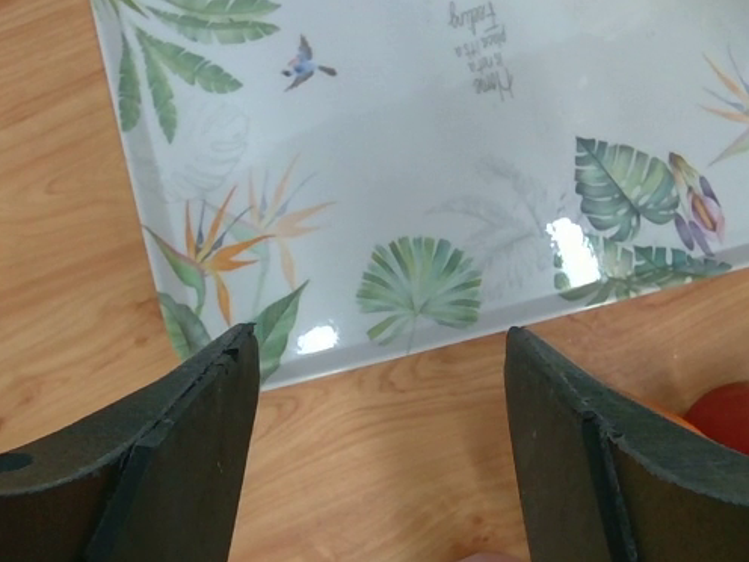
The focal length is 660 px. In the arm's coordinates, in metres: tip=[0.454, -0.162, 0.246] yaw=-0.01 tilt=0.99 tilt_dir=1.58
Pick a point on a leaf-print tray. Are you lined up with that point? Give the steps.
Leaf-print tray: at (500, 109)
Spot straight below the gripper: (392, 331)
Gap right in the picture ≈ 0.062 m
Gap up in the picture ≈ 0.129 m
Picture right, in the arm's axes = (cos(yaw), sin(yaw)) = (cos(-0.01), sin(-0.01)) = (1.000, -0.010)
Picture up, in the arm's axes = (-sin(yaw), cos(yaw)) = (0.010, 1.000)
Move = gap right * picture right + gap up * picture up = 0.062 * (1.000, -0.010) + 0.129 * (0.010, 1.000) = (0.063, 0.128) m
Target = tip + move = (0.454, -0.162) + (0.063, 0.128) = (0.517, -0.034) m
Length of the move = sqrt(0.063^2 + 0.128^2) = 0.143 m
Lined up (within 0.02 m)? 0.143 >= 0.02, so no
